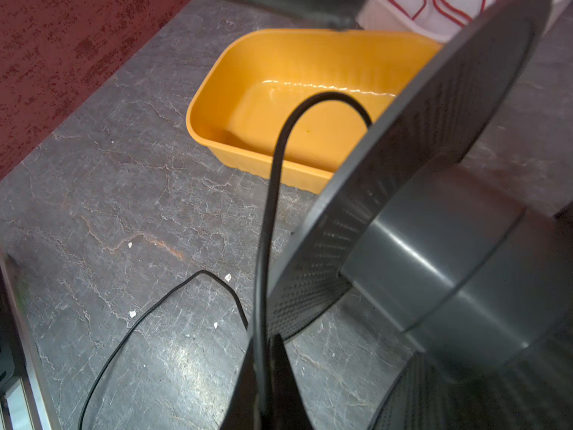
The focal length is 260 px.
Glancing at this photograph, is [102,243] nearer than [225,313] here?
No

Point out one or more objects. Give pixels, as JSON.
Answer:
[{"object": "cable", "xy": [274, 188]}]

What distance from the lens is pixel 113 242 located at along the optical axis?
1.029 ft

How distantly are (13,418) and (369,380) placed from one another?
36.7 centimetres

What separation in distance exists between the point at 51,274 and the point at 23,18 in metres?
0.413

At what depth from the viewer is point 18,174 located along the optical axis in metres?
0.411

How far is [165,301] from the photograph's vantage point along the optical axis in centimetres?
27.0

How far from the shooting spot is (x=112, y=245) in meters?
0.312

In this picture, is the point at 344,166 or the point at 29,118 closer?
the point at 344,166

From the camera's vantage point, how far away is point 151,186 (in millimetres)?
336

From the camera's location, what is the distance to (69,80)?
468mm

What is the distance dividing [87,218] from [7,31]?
347 mm

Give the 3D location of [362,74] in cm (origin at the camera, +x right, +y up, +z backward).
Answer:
(8.7, 15.4, -30.2)

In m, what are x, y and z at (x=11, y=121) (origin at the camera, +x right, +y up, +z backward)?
(-0.527, 0.167, -0.434)

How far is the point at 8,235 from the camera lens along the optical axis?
35.9cm

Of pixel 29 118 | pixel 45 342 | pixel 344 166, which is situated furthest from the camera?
pixel 29 118

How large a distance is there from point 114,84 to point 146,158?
0.719ft

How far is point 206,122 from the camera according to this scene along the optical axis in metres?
0.312
